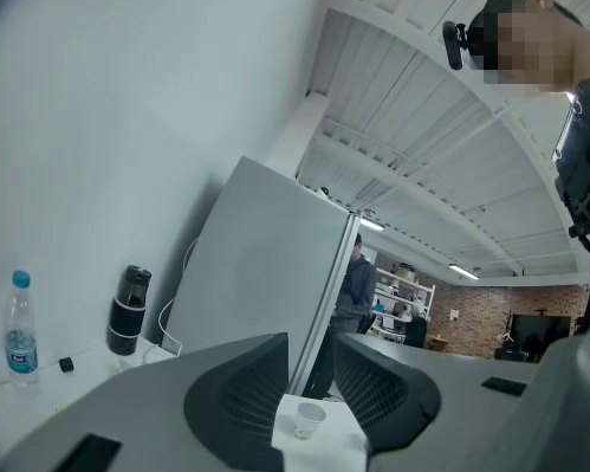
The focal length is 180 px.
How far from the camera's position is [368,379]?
0.067m

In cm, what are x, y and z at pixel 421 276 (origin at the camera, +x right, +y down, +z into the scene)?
(346.0, 110.5, 414.9)

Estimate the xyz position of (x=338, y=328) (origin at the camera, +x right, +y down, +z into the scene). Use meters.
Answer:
(0.347, 0.757, 1.330)

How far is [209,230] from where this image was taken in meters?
0.591

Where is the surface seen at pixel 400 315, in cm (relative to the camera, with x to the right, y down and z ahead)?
(244.7, 187.6, 356.1)

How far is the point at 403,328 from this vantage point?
10.101 ft

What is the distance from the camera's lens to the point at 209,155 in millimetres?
641

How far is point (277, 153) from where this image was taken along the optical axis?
1.420 m

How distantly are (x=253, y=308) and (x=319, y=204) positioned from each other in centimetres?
47.2

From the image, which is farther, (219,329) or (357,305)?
(357,305)

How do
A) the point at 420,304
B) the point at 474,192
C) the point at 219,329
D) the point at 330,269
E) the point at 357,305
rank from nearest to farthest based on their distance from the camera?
the point at 219,329 < the point at 330,269 < the point at 357,305 < the point at 474,192 < the point at 420,304

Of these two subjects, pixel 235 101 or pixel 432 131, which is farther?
pixel 432 131

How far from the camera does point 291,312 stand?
63.6 cm

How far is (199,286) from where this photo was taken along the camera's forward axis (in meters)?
0.561

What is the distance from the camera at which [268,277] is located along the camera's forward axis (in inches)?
24.81

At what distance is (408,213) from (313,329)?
3.291 metres

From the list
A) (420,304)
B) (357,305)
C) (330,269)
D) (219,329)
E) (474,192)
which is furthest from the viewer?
(420,304)

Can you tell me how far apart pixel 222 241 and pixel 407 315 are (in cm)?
439.9

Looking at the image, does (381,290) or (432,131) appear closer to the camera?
(432,131)

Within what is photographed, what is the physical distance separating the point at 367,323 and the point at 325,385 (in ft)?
3.156

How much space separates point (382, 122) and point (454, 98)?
0.792 m

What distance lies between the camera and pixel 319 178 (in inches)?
128.19

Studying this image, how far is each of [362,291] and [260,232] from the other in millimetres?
1100
